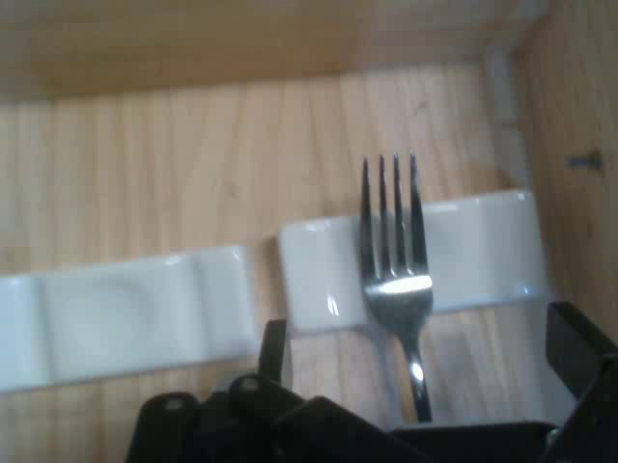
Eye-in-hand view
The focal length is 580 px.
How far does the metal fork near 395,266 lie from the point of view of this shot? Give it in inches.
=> I'd estimate 8.8 inches.
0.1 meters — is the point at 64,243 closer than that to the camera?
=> no
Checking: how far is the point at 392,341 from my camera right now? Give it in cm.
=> It's roughly 24.2 centimeters from the lens.
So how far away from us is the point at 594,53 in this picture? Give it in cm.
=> About 20.8 centimeters from the camera.
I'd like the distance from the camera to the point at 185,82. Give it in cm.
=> Roughly 25.5 centimeters from the viewpoint.
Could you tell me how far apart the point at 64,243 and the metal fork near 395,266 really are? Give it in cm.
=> It comes to 13.7 centimeters.
